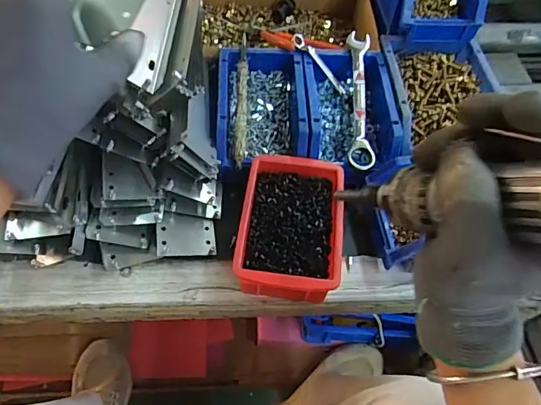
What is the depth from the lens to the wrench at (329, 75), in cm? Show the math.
Edges: (293, 35), (347, 93)
Actual size parallel to the image plane ≈ 9.9 cm
Apparent size = √((347 - 293)² + (93 - 35)²) = 79 px
Focal length ≈ 430 px
Distance = focal length × actual size / apparent size = 430 × 9.9 / 79 = 53.9 cm
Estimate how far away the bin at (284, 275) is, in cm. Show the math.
Edges: (287, 156), (287, 300)
Actual size parallel to the image plane ≈ 14.8 cm
Apparent size = 300 - 156 = 144 px
Distance = focal length × actual size / apparent size = 430 × 14.8 / 144 = 44.2 cm
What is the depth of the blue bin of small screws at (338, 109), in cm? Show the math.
Edges: (349, 54), (350, 183)
Actual size parallel to the image plane ≈ 15.6 cm
Apparent size = √((350 - 349)² + (183 - 54)²) = 129 px
Distance = focal length × actual size / apparent size = 430 × 15.6 / 129 = 52.0 cm
